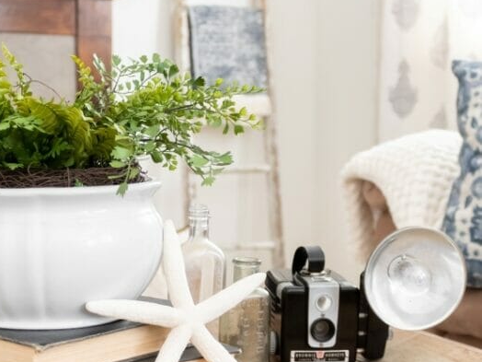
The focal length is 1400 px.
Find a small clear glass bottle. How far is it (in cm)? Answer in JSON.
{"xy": [202, 259], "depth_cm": 153.5}
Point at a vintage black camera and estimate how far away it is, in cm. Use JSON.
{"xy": [321, 315], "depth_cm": 149.1}
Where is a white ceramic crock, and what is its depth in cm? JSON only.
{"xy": [34, 250], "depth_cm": 133.5}
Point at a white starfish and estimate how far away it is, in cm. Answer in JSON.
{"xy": [183, 321], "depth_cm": 135.0}
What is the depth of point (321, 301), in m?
1.497
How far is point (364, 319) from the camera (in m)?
1.502
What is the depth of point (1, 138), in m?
1.361
